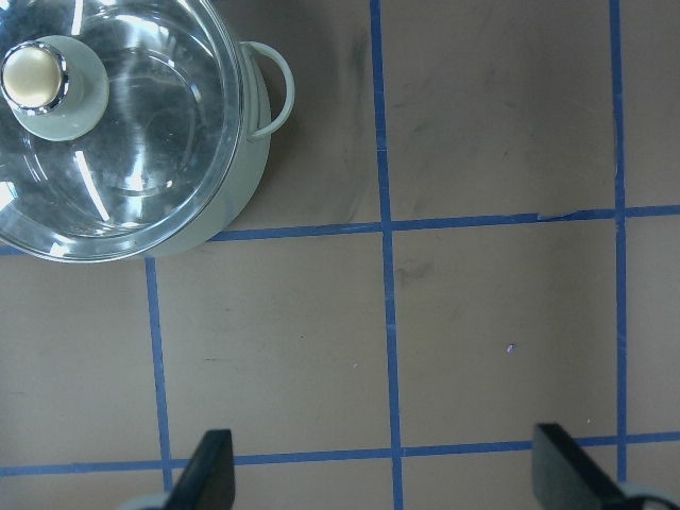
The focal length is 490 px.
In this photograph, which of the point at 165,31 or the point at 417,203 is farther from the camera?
the point at 417,203

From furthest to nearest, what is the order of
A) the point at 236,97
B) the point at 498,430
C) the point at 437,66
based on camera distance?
the point at 498,430 → the point at 437,66 → the point at 236,97

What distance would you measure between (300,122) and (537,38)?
0.247 meters

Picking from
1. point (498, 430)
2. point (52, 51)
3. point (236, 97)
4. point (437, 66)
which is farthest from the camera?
point (498, 430)

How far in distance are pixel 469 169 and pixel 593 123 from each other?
13.1 cm

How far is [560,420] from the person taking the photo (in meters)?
0.513

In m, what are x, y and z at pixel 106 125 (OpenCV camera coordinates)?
(-0.180, -0.095, 0.369)

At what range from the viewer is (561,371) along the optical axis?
0.509 metres

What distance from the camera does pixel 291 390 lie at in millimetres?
513

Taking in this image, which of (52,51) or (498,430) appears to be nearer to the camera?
(52,51)

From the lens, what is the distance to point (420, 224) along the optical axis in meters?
0.497

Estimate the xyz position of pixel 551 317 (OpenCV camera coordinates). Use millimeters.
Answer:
(211, 67, 504)

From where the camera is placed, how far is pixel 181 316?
1.669ft

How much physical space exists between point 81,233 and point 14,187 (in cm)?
6.0

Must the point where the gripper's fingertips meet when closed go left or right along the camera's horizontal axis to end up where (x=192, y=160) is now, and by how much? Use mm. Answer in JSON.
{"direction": "left", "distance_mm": 128}

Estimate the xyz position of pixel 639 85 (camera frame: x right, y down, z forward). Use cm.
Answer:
(29.0, -16.5, 48.3)

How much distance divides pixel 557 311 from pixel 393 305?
0.551 ft

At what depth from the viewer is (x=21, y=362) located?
0.515 m

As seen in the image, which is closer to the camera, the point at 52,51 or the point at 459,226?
the point at 52,51

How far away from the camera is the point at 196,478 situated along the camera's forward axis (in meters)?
0.116

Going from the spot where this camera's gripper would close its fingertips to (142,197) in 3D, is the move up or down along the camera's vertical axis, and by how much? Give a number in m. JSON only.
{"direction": "up", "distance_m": 0.102}

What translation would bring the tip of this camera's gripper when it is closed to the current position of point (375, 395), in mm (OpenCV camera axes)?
(20, 90, 353)

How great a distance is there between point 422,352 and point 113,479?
0.358 meters

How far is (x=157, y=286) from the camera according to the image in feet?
1.661

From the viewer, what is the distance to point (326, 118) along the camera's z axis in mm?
489

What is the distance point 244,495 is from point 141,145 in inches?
14.81

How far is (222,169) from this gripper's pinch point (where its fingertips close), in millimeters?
266
